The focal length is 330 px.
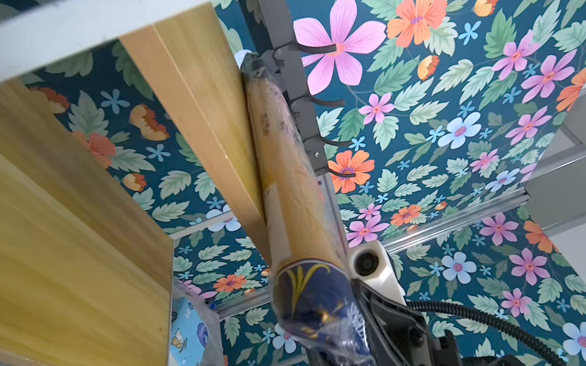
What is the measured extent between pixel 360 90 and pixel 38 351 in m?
0.481

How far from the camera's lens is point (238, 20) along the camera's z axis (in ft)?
1.393

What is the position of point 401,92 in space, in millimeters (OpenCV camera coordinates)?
(180, -138, 545)

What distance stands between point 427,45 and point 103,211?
472 millimetres

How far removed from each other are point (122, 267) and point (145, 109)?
232mm

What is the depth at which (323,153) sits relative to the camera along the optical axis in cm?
56.1

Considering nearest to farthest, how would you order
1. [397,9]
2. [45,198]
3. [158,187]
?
[45,198], [397,9], [158,187]

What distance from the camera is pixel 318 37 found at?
45.4 centimetres

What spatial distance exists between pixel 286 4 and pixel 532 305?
33.23 inches

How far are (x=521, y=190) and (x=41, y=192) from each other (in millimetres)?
1056

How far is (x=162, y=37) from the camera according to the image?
112mm

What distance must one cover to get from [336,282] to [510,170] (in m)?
0.877

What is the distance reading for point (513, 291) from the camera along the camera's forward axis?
77.4cm

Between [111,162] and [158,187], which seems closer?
[111,162]

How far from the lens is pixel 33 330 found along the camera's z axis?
0.216 metres

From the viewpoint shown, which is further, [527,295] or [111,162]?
[527,295]

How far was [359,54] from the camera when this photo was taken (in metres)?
0.484

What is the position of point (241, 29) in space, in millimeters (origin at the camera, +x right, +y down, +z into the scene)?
(-62, -176, 432)

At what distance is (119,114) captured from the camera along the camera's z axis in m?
0.474

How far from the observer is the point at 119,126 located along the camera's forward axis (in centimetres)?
48.4

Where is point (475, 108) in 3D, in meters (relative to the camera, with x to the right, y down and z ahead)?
(0.345, -0.129, 0.607)

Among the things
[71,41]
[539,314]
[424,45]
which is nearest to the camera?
[71,41]

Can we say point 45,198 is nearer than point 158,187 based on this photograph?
Yes
